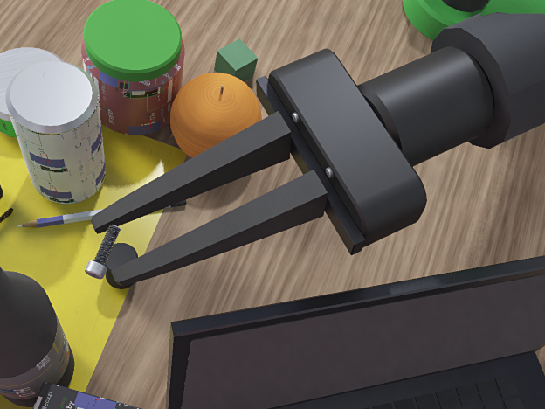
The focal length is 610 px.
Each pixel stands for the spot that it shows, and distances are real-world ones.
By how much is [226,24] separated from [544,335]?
43.7cm

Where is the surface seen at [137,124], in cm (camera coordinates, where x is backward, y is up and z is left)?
(-56.0, 7.4, 12.5)

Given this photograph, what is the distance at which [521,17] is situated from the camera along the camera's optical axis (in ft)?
0.990

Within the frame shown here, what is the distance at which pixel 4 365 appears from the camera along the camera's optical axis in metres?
0.336

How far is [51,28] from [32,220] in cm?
21.8

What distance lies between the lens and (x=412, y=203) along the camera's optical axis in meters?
0.279

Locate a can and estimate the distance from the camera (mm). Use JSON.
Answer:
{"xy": [58, 129], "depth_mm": 433}

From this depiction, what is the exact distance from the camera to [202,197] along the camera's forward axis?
0.566m

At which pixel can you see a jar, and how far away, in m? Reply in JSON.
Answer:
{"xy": [134, 64], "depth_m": 0.501}

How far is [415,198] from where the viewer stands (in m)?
0.279

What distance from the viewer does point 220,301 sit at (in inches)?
20.66

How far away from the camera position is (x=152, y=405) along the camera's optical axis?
0.476 metres

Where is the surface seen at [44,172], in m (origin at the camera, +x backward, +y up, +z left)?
(-0.484, 0.026, 0.183)

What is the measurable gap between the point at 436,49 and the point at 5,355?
28.8 cm

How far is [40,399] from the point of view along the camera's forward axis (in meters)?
0.389

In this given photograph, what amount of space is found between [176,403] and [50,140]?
208mm
